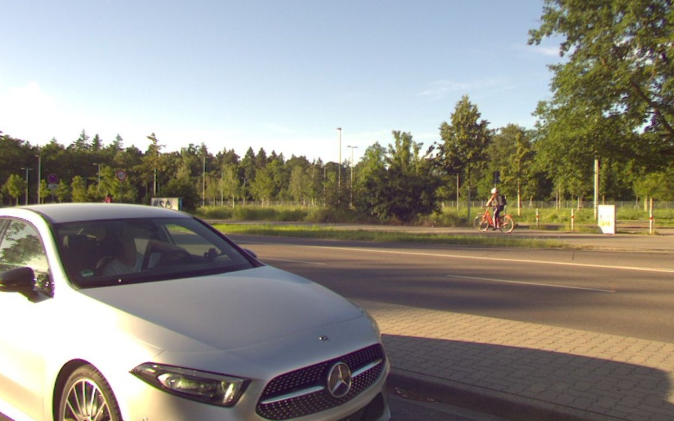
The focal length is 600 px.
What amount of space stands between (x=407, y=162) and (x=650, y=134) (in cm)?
1484

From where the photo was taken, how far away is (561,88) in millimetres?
31927

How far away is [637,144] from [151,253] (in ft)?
118

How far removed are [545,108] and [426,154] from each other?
39.6ft

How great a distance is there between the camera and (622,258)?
15235 millimetres

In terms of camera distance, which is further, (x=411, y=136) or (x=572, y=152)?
(x=572, y=152)

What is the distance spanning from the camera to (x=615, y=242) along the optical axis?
20.9 m

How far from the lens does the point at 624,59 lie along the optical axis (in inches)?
1258

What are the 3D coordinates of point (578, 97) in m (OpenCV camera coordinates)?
(12.60, -5.73, 31.16)

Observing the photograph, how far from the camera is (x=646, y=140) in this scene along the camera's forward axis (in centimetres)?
3452

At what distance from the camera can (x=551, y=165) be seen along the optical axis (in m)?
33.4

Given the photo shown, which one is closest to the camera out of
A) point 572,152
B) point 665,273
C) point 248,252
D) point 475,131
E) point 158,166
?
point 248,252

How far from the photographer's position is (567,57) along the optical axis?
33.6 meters

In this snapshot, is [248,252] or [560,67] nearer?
[248,252]

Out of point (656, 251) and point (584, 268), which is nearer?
point (584, 268)

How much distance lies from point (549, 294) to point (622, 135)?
30111 mm

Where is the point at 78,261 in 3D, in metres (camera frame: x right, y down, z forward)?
(-2.35, 0.45, 5.38)

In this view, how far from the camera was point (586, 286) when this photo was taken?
9.51 metres

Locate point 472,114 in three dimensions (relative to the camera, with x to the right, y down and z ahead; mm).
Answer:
(6988, -4859, 30832)

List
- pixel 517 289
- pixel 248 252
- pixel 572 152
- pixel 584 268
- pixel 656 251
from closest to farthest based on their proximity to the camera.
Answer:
pixel 248 252
pixel 517 289
pixel 584 268
pixel 656 251
pixel 572 152

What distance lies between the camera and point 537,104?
38453mm

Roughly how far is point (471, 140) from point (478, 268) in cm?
1920

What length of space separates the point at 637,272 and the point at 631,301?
11.5 feet
